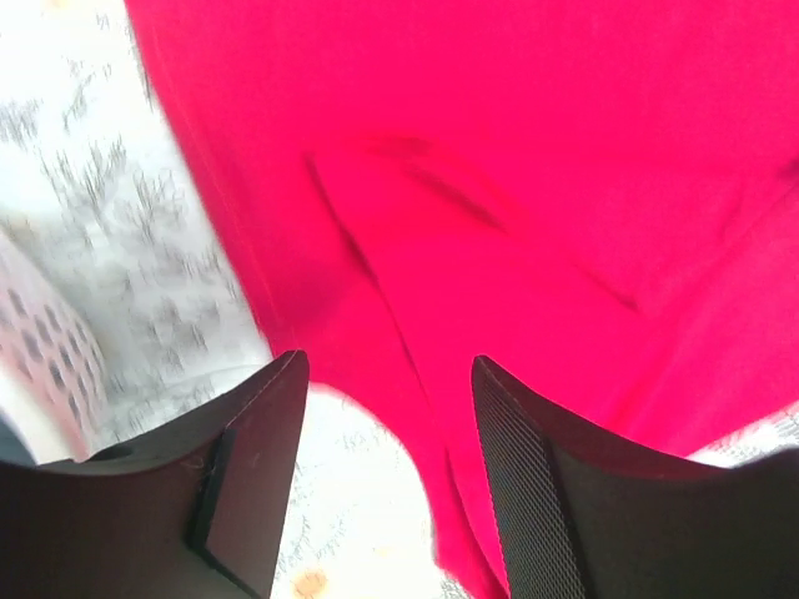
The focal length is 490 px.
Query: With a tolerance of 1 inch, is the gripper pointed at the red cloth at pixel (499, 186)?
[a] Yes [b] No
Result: [b] No
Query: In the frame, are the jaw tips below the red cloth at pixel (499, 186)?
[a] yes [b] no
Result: [a] yes
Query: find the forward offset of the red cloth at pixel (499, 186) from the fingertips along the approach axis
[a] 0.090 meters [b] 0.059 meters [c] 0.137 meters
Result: [a] 0.090 meters
